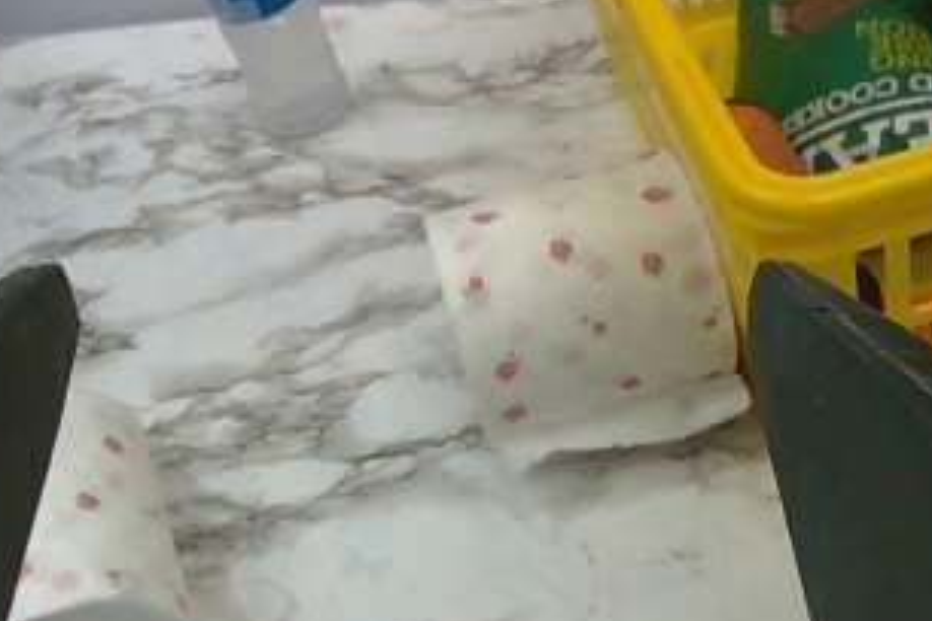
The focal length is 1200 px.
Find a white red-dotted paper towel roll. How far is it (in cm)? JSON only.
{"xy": [580, 284], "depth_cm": 50.1}
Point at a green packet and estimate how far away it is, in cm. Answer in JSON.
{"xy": [851, 62], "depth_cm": 59.1}
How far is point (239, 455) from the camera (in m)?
0.594
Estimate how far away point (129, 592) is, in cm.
44.5
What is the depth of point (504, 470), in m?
0.552
